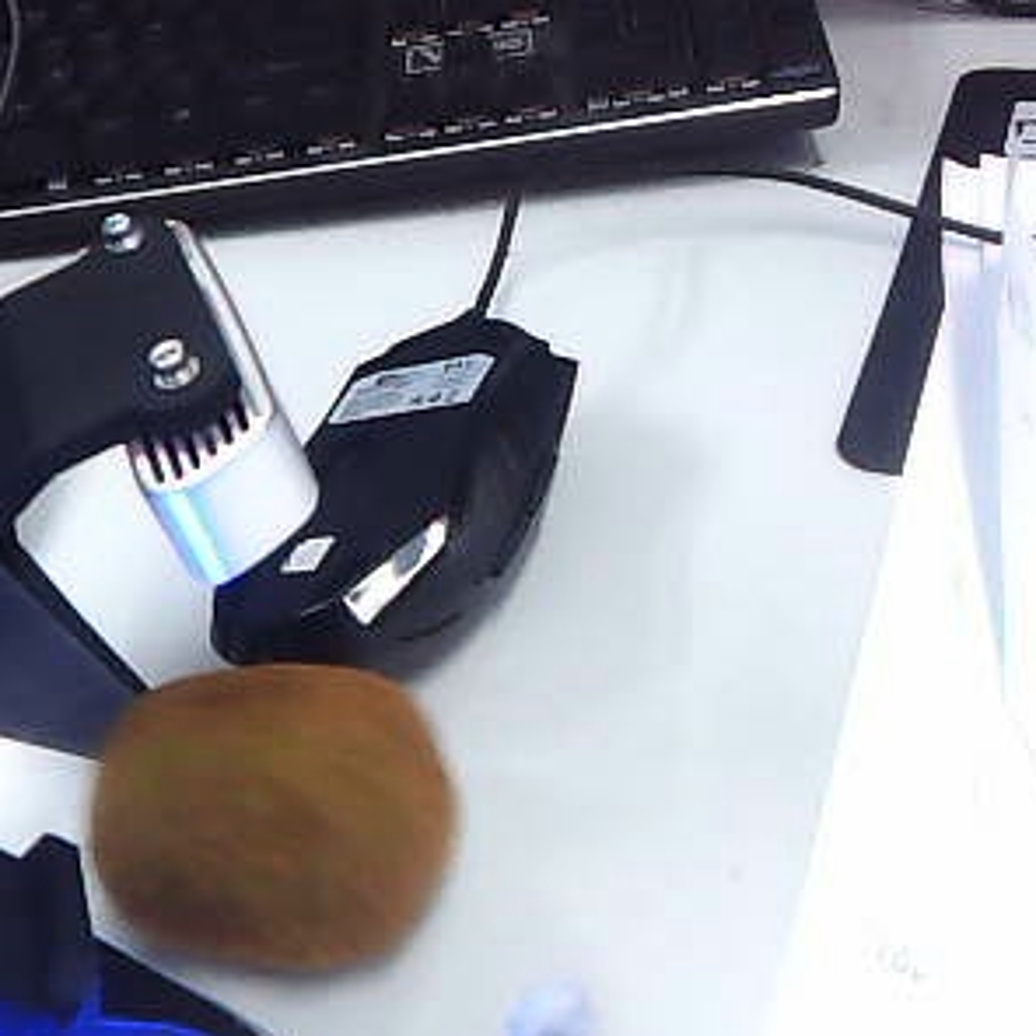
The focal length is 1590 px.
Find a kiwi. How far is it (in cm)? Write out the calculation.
Pixel: (271, 824)
Endpoints: (92, 819), (453, 819)
Size in pixels = 453 − 92 = 361 px
True size ≈ 6.8 cm
Depth = focal length × true size ÷ size in pixels = 1590 × 6.8 ÷ 361 = 30.0 cm
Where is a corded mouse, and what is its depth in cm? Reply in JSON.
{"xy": [435, 456], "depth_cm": 35.1}
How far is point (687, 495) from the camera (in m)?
0.399
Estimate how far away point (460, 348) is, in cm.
38.9
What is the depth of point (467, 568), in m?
0.339
